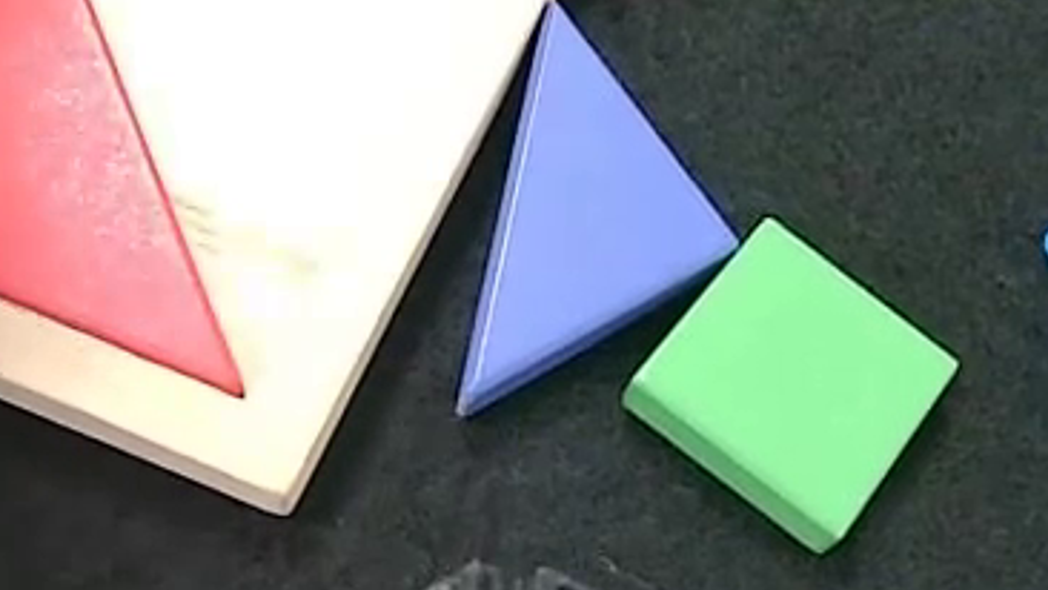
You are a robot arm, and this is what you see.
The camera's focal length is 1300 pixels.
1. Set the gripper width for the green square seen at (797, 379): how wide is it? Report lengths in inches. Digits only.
1.4
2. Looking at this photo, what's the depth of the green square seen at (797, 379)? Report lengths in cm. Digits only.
17.9
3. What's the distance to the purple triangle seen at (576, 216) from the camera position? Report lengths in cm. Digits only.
18.2
